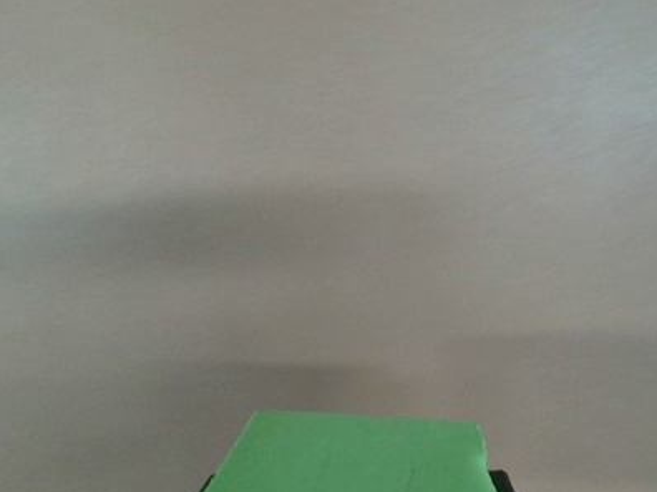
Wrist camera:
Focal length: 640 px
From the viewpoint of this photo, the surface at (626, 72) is 24 cm away.
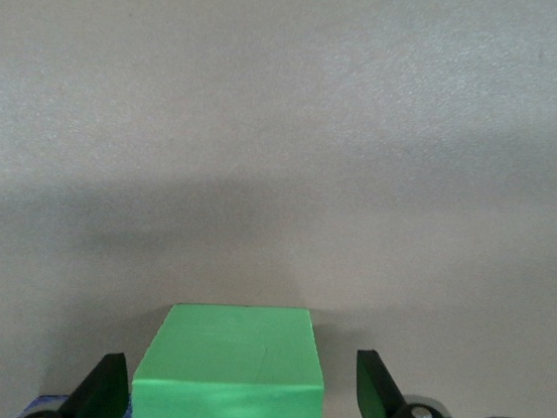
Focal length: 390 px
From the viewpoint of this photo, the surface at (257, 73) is 16 cm away.
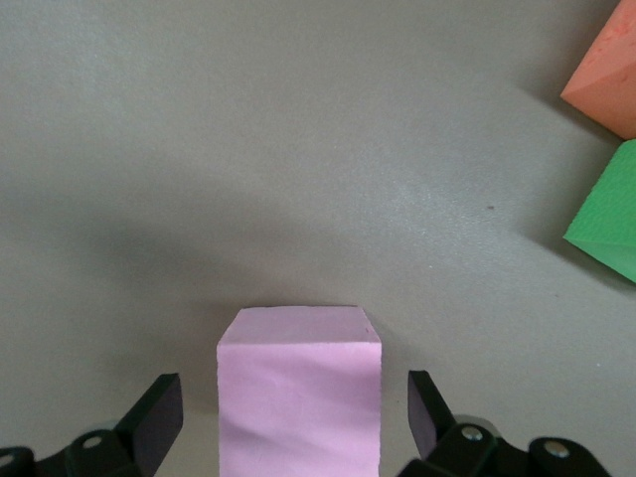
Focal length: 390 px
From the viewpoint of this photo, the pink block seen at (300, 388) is 14 cm away.
